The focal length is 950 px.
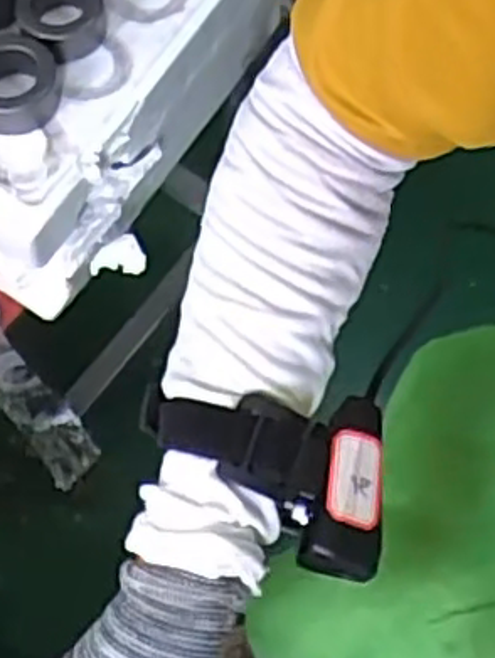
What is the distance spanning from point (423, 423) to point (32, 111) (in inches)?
13.18

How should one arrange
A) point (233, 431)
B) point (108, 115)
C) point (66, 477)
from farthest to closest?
1. point (66, 477)
2. point (108, 115)
3. point (233, 431)

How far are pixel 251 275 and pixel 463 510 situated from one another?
8.18 inches

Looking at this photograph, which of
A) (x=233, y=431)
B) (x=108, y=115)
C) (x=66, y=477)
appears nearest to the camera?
(x=233, y=431)

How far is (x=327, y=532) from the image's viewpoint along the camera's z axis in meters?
0.398

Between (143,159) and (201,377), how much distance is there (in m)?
0.412

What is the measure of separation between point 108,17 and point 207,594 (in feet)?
1.621

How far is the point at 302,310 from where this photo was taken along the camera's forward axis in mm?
391

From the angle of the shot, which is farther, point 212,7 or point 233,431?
point 212,7

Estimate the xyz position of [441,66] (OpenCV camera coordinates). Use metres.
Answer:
(0.065, -0.088, 0.320)

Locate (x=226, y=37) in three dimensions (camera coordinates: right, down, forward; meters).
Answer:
(-0.018, -0.255, 0.816)

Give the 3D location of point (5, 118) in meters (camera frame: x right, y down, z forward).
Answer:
(-0.173, -0.150, 0.658)

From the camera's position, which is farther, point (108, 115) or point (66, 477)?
point (66, 477)

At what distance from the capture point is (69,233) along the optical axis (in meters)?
0.719

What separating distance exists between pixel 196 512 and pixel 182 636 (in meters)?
0.044

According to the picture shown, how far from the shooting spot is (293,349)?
1.284ft

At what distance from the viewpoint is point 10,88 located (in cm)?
69.3

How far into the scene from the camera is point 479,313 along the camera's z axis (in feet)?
1.989

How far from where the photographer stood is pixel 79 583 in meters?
1.439

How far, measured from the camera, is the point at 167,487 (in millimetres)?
378

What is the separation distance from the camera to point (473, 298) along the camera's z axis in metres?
0.600

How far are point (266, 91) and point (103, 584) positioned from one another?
1.188 m
